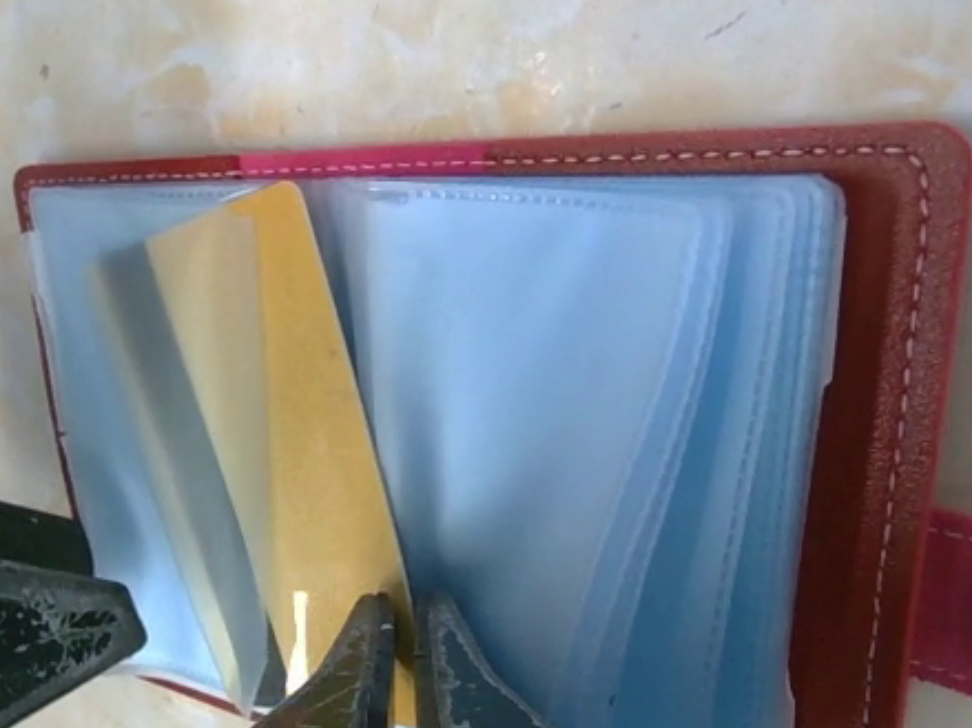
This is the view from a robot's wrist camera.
Query: Is the target, the red cover at pixel (948, 596), left or right of where the fingers are?
Result: right
Query: i need the depth for the red cover at pixel (948, 596)
In mm, please. A rough figure will do. Digits only.
Result: 109
